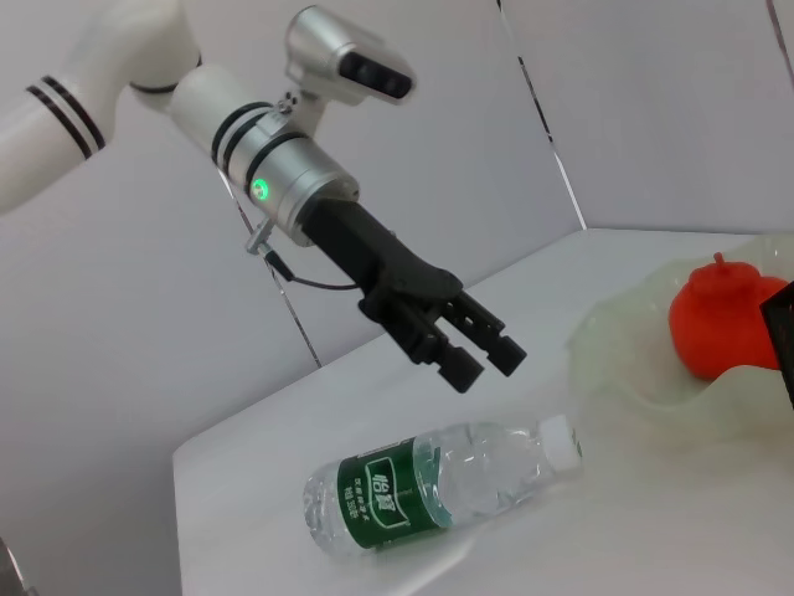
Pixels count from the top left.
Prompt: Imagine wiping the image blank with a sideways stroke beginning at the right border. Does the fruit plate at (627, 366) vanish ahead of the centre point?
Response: yes

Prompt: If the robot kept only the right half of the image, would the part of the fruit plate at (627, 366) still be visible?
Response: yes

